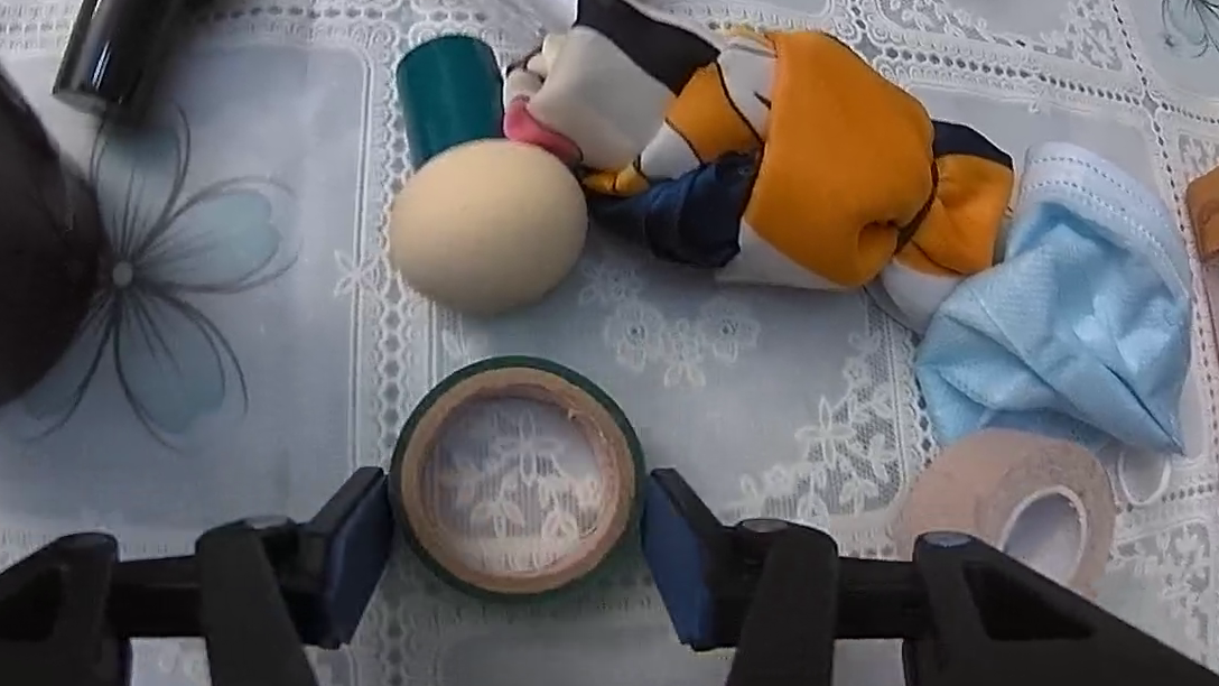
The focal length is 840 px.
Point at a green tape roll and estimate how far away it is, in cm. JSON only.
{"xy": [536, 563], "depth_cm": 17.1}
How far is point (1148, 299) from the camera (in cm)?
16.6
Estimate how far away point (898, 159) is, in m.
0.16
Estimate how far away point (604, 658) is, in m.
0.17
